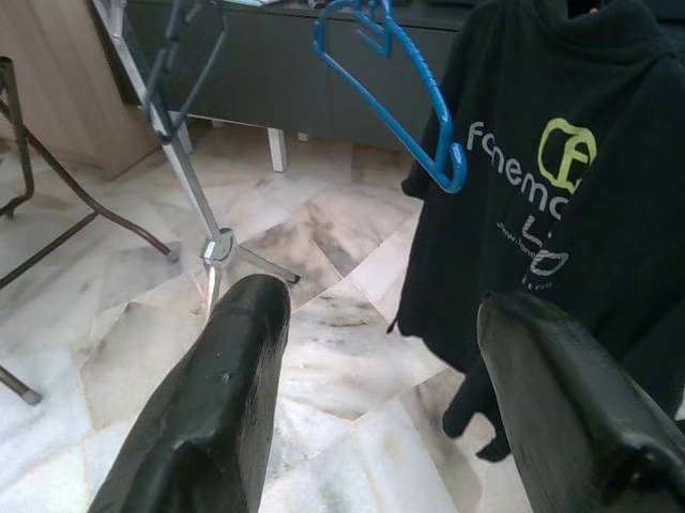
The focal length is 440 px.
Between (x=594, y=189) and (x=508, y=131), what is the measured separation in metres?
0.116

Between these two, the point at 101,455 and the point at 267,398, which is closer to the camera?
the point at 267,398

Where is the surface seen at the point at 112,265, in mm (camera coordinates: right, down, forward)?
(-644, 20, 1190)

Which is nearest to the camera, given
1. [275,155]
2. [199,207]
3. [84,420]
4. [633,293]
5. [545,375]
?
[545,375]

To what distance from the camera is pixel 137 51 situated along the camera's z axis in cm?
56.6

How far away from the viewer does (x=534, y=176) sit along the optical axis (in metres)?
0.403

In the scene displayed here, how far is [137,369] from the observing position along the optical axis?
0.948 meters

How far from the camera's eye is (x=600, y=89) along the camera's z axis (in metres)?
0.311

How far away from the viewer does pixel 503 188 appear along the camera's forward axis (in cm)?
45.1

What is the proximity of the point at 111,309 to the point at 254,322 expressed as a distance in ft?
3.787

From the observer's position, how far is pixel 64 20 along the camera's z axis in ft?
4.038

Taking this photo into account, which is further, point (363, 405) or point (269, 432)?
point (363, 405)

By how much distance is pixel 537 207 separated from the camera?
41.1 centimetres

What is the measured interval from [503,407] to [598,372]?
29 mm

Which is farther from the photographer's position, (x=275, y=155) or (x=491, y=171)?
(x=275, y=155)

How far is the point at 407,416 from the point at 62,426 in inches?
27.13

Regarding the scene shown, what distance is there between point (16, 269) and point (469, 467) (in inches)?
42.22

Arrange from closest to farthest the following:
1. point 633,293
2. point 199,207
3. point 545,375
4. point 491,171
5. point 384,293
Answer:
point 545,375
point 633,293
point 491,171
point 199,207
point 384,293

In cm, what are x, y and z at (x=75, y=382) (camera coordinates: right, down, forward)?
(-58.2, 26.6, 92.4)

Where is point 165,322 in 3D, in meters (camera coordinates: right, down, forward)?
(-0.436, 0.155, 1.042)

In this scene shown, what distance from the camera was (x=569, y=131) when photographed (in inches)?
13.68

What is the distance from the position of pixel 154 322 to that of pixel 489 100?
2.995 ft

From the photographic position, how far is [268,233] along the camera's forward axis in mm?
1292
